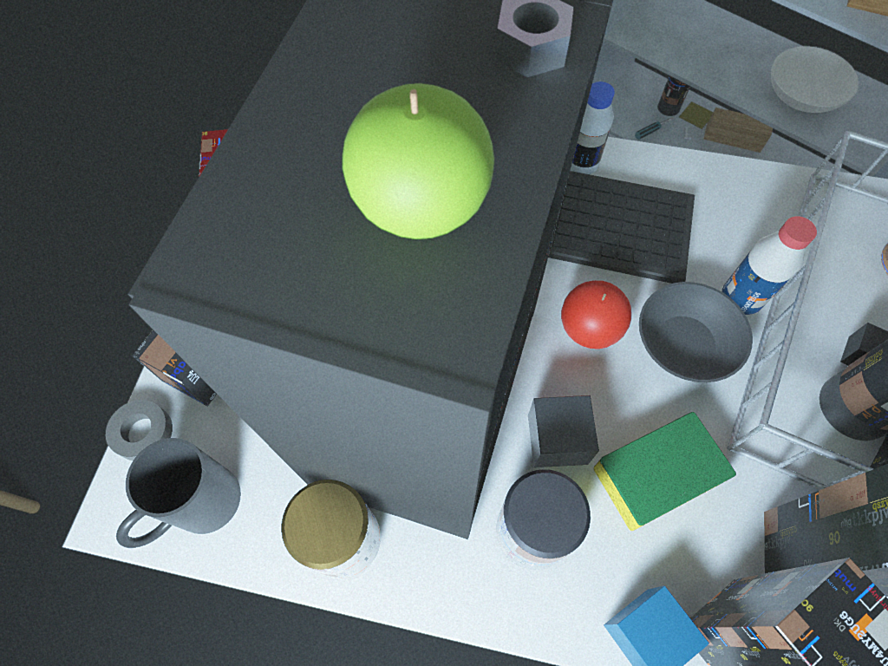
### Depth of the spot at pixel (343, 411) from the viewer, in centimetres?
33.6cm

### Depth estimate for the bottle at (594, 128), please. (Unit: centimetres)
74.5cm

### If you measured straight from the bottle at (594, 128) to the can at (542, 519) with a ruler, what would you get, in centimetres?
46.5cm

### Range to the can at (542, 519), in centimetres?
52.7cm

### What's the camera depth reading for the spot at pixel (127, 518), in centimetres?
55.2cm

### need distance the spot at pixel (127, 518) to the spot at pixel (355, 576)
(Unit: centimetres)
21.5cm

